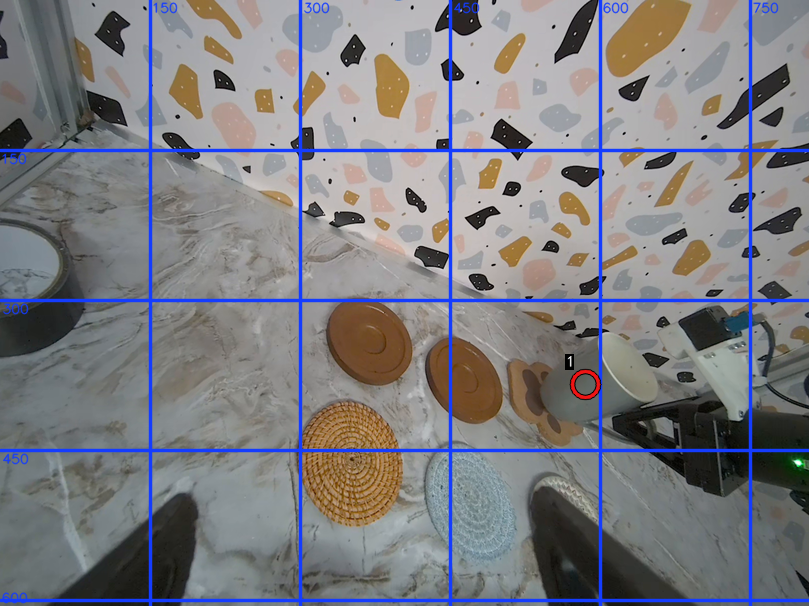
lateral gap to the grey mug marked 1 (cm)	26.3 right
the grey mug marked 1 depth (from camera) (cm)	39.2
